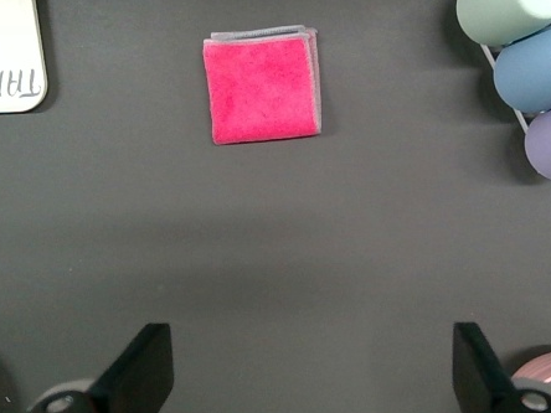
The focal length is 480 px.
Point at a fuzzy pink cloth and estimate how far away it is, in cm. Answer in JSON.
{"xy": [263, 81], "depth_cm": 53.3}
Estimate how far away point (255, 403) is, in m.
0.616
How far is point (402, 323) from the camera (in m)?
0.595
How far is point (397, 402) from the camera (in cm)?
61.1
